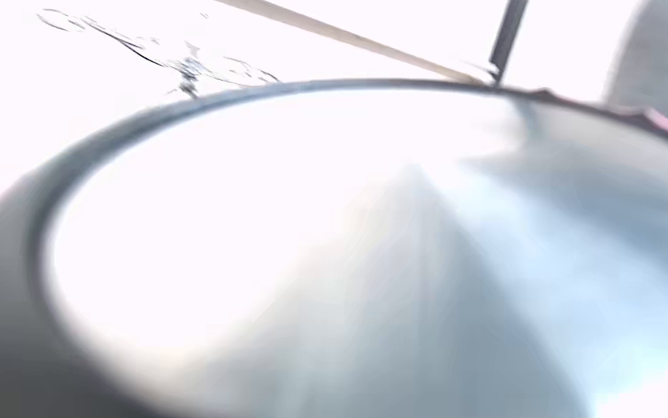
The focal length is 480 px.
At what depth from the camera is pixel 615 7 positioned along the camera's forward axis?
712 mm

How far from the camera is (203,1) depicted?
0.560 metres

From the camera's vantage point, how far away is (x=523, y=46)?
0.844 m

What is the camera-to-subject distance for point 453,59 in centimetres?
78.0

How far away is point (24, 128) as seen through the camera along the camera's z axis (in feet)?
1.715

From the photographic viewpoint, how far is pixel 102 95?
0.548 meters

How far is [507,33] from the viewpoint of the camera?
84.6cm
